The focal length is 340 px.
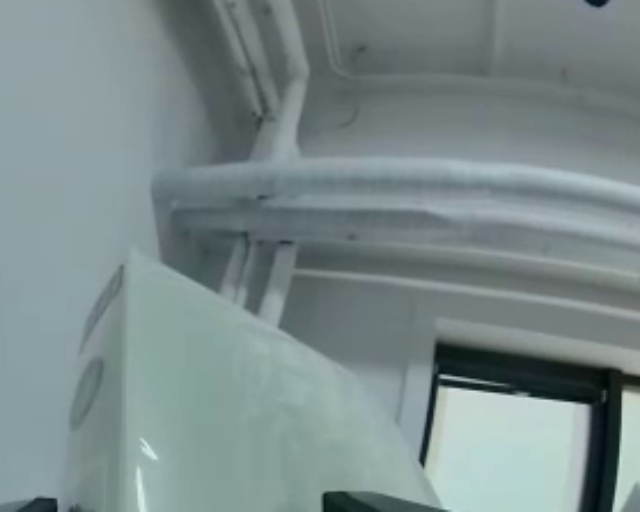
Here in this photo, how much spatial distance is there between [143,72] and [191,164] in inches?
19.04

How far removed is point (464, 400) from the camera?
1.507m

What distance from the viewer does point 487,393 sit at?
4.989ft

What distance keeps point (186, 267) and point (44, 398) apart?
935 mm

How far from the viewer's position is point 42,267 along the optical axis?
0.769 metres

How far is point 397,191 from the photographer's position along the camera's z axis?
1.150 m

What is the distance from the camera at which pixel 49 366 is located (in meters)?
0.776

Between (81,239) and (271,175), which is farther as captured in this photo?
(271,175)

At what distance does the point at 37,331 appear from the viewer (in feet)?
2.432

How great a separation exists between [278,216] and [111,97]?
0.750 metres

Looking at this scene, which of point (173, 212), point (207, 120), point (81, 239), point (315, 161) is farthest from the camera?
point (207, 120)

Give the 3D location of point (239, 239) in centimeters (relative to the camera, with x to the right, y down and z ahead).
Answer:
(-33.5, -7.5, 148.6)

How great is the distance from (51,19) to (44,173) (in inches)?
19.28

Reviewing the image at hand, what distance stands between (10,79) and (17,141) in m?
0.174

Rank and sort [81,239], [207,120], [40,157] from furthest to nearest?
[207,120] > [81,239] > [40,157]

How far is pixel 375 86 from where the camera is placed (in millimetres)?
1971

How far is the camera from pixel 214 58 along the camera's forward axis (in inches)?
70.08

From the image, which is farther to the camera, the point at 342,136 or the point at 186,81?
the point at 342,136

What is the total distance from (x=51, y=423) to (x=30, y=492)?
248 millimetres

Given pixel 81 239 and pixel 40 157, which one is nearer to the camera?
pixel 40 157

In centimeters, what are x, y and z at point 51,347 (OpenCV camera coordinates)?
(-78.3, 25.4, 79.0)

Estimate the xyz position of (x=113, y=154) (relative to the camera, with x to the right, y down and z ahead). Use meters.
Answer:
(-0.681, -0.387, 1.067)

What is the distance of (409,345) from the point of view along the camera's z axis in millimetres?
1397
